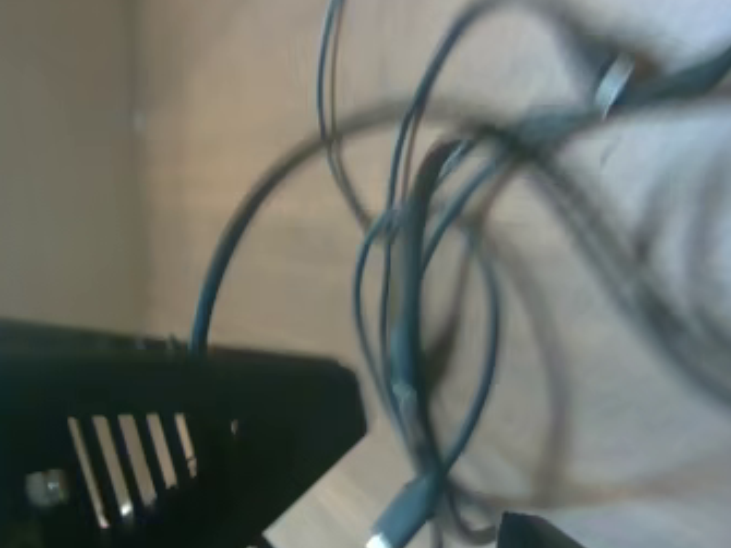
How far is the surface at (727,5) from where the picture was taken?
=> That's 16.0 centimeters.
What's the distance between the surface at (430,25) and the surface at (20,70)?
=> About 68.9 centimeters, straight-line.
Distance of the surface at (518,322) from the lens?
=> 22.7 centimeters, roughly.
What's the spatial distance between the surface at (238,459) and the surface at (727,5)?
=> About 13.9 centimeters.
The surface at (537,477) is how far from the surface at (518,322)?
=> Just about 4.8 centimeters.
